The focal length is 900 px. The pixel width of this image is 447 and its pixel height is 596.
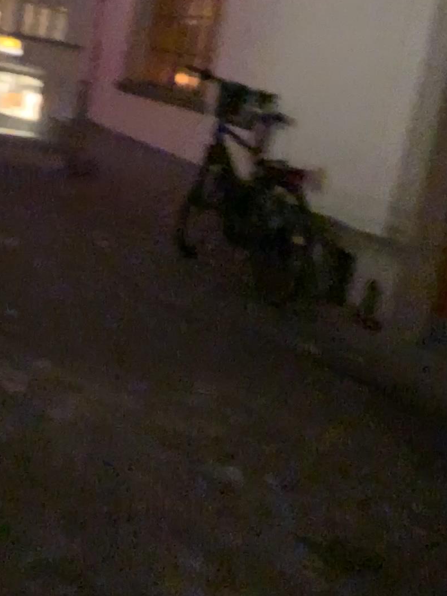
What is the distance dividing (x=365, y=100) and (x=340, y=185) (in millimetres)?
452

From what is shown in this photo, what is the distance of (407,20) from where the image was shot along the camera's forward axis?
4.24m

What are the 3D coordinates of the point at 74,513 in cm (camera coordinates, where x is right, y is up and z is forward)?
(-39, -56, 244)

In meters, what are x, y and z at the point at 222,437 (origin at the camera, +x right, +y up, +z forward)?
(0.00, -0.47, 3.10)

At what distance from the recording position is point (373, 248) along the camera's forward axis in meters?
4.47

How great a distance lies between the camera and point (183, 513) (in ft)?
8.36

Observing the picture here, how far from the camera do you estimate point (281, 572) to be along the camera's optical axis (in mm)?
2339

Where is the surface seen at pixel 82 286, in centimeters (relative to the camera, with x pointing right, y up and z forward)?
(-71, 6, 460)

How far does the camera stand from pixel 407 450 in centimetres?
327

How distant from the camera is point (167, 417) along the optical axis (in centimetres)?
319

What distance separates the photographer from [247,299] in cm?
490

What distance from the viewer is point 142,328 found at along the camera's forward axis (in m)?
4.12

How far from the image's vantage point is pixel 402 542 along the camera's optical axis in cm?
259

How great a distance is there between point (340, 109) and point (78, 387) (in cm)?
224
